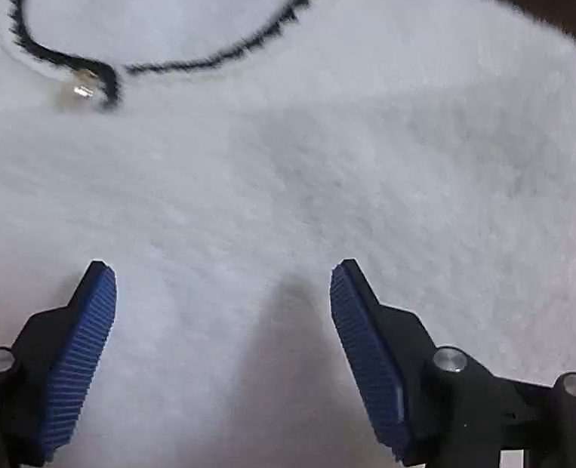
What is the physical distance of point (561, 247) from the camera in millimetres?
136

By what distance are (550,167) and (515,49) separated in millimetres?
82

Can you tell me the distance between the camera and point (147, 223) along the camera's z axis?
142 mm

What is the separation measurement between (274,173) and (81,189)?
0.212 feet

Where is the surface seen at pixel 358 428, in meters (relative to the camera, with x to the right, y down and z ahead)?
(0.021, 0.056, 0.125)

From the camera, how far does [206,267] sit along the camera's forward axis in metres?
0.139

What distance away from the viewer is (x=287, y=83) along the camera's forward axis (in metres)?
0.170

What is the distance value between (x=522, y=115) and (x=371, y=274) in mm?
76

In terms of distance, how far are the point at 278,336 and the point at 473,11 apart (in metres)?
0.174

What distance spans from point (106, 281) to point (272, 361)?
0.051 meters

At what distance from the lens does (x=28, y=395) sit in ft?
0.236

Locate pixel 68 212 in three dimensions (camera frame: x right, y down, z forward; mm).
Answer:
(-71, -5, 140)

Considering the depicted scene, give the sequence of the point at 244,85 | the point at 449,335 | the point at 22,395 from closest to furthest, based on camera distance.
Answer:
the point at 22,395 → the point at 449,335 → the point at 244,85

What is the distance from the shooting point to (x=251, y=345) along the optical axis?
13.1 centimetres

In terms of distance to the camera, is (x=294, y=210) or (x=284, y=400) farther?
(x=294, y=210)

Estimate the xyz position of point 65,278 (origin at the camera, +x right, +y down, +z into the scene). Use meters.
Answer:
(-0.067, 0.016, 0.131)

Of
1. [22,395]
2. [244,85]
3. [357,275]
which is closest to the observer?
[22,395]

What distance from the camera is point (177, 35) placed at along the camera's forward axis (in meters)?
0.181

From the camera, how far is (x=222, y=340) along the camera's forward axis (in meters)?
0.131

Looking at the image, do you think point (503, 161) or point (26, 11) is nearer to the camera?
point (503, 161)

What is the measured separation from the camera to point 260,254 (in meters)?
0.143

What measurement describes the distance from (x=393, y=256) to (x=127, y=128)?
10.0cm

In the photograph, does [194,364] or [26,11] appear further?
[26,11]
